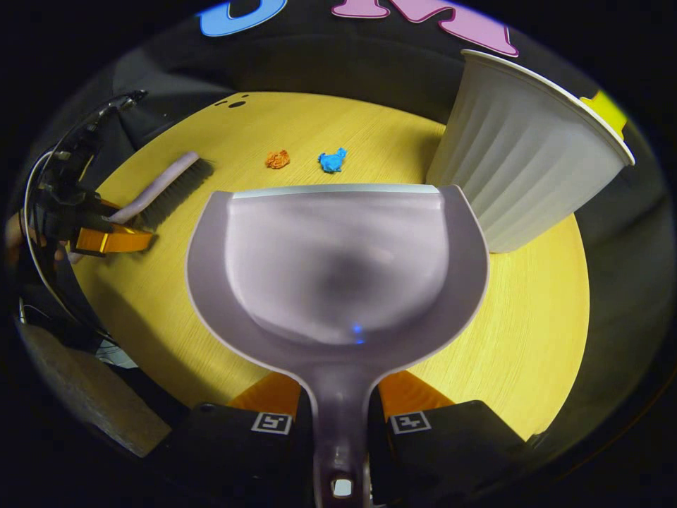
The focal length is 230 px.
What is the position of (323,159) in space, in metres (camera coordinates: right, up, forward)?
(-0.022, 0.161, 0.309)

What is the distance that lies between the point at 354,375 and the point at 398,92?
2.000 feet

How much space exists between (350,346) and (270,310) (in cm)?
6.3

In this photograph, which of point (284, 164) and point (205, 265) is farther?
point (284, 164)

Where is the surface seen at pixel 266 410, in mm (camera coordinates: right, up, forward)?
(-31, -77, 72)

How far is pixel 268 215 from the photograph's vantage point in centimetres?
16.9

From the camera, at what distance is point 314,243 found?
16.7 centimetres

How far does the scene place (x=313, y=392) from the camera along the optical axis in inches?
3.55

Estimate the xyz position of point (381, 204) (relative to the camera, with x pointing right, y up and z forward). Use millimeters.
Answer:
(33, 43, 170)

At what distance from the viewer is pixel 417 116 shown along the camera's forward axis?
440mm

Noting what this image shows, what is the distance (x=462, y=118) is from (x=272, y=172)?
0.267 m

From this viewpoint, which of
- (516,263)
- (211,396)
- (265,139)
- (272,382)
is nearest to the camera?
(272,382)

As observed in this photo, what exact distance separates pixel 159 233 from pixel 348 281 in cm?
28.5

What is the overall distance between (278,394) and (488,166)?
0.836 ft

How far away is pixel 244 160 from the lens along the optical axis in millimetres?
323

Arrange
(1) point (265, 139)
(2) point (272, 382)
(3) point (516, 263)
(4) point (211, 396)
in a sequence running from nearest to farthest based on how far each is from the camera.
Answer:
(2) point (272, 382)
(4) point (211, 396)
(3) point (516, 263)
(1) point (265, 139)

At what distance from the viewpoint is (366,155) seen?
1.110 feet

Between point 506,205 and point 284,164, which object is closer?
point 506,205

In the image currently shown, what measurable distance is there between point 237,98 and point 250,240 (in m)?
0.678

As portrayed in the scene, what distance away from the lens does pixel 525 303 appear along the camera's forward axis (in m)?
0.225

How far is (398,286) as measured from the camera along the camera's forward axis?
15.8 centimetres

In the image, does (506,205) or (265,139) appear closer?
(506,205)

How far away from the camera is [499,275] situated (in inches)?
9.69
